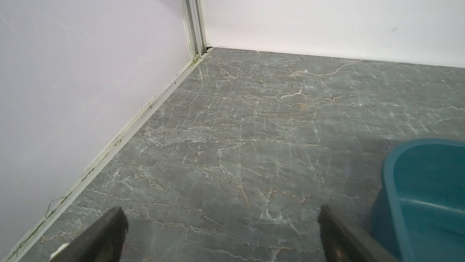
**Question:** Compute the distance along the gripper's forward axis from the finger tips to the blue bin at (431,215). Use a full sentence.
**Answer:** The approach-axis offset between the TCP and the blue bin at (431,215) is 0.045 m.

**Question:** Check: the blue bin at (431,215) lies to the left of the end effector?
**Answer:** nope

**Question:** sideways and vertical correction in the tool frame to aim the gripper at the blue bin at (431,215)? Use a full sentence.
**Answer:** The in-plane displacement from the gripper axis to the blue bin at (431,215) amounts to 0.182 m to the right and 0.062 m down.

